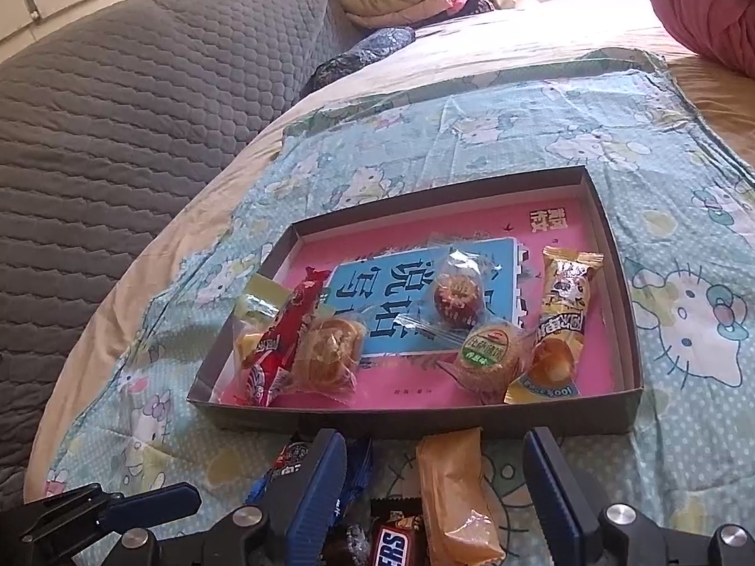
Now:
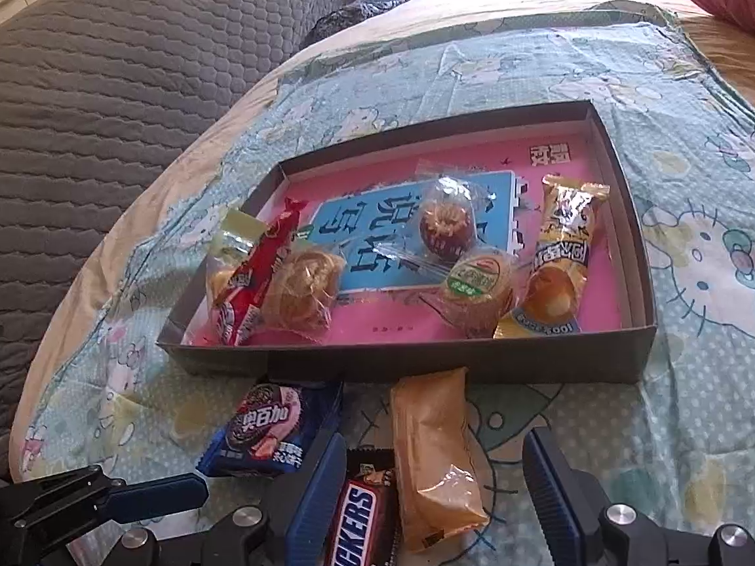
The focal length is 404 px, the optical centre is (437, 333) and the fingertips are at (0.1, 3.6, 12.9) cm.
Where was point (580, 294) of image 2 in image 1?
[577, 360]
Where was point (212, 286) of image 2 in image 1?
[240, 347]
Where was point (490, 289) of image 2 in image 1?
[500, 359]
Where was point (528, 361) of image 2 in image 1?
[534, 421]
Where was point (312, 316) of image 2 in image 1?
[339, 380]
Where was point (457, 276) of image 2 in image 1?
[471, 346]
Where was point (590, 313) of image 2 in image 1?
[587, 376]
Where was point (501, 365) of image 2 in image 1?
[510, 423]
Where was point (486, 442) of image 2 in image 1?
[500, 490]
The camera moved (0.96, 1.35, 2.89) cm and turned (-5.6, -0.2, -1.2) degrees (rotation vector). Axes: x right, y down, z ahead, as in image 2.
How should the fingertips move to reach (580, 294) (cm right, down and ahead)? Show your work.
Same point in image 1: (577, 360)
Lens distortion: too large to triangulate
Estimated depth: about 17.4 cm
Right of the camera: about 6.5 cm
Down from the camera: about -1.8 cm
Offset = (right, down, depth) - fingertips = (6.5, -1.8, 17.4) - (0.1, 3.6, 12.9) = (6.4, -5.4, 4.5) cm
Would the fingertips close on that exact spot? no
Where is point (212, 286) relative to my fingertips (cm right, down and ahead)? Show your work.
Same point in image 1: (240, 347)
Lens distortion: too large to triangulate
Estimated depth: about 24.7 cm
Right of the camera: about -15.5 cm
Down from the camera: about -3.3 cm
Offset = (right, down, depth) - fingertips = (-15.5, -3.3, 24.7) - (0.1, 3.6, 12.9) = (-15.6, -6.9, 11.8) cm
Would the fingertips close on that exact spot? no
